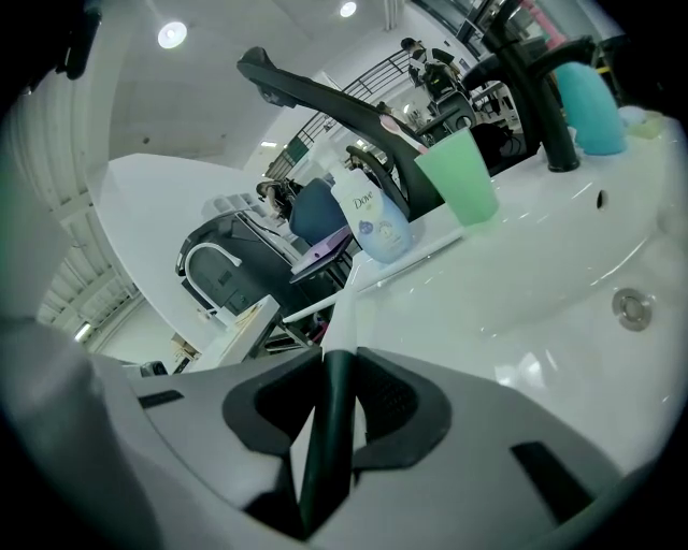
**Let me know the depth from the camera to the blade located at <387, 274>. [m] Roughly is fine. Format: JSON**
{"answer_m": 0.19}

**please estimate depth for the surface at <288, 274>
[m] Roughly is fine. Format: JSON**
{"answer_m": 1.09}

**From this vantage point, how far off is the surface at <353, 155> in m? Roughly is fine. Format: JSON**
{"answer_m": 0.42}

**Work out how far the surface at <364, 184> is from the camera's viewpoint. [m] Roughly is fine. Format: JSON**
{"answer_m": 0.17}

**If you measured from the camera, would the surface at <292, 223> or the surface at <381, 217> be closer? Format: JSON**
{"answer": "surface at <381, 217>"}

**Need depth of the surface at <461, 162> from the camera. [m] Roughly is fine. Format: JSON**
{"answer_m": 0.11}

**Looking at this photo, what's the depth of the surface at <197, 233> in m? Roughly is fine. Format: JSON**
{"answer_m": 0.72}

